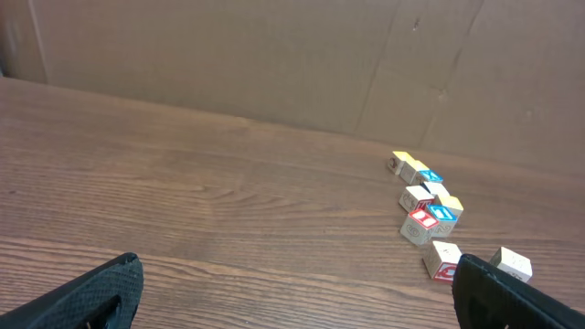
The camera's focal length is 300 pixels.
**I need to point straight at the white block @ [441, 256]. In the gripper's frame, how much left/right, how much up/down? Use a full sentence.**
The sideways and vertical offset from the gripper's axis to the white block @ [441, 256] is 6.3 inches right and 6.1 inches down.

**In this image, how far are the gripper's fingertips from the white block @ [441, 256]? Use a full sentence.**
The distance separating the white block @ [441, 256] from the fingertips is 11.0 inches.

